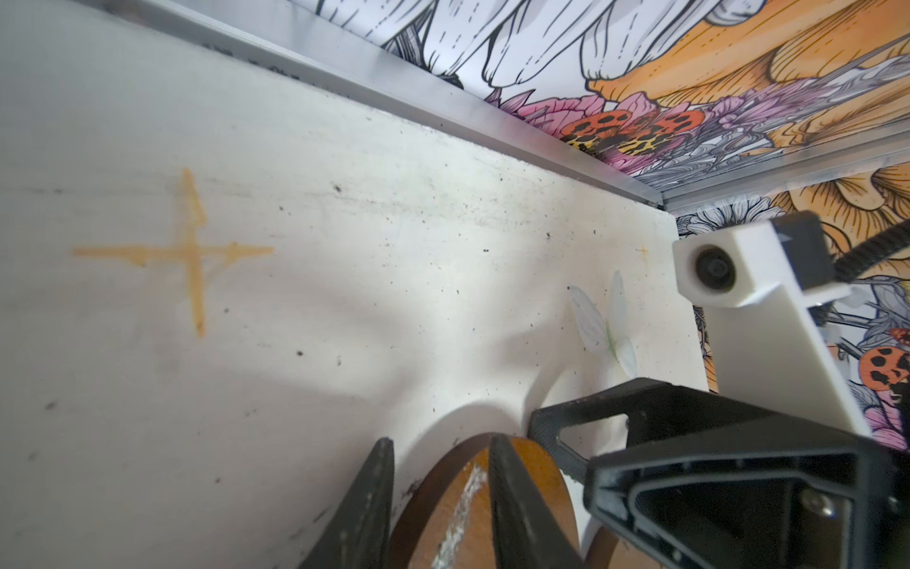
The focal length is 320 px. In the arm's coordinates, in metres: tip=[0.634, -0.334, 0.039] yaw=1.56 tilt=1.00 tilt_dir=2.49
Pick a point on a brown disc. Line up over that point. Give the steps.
Brown disc: at (439, 503)
Going straight down, the gripper lands at: (406, 449)
Offset right in the picture ≈ 0.006 m
Offset up in the picture ≈ -0.014 m
Picture right, in the arm's axes = (cos(yaw), sin(yaw)) = (cos(1.56), sin(1.56)) = (0.011, 1.000)
Picture up, in the arm's axes = (-sin(yaw), cos(yaw)) = (-1.000, 0.011)
Move = offset right × picture right + offset up × picture up = 0.006 × (0.011, 1.000) + (-0.014) × (-1.000, 0.011) = (0.014, 0.006) m
Goal = tip + move = (0.634, -0.334) + (0.014, 0.006) = (0.648, -0.328) m
Length of the move = √(0.014² + 0.006²) = 0.015 m
Lined up already (within 0.02 m)? 0.015 < 0.02, so yes
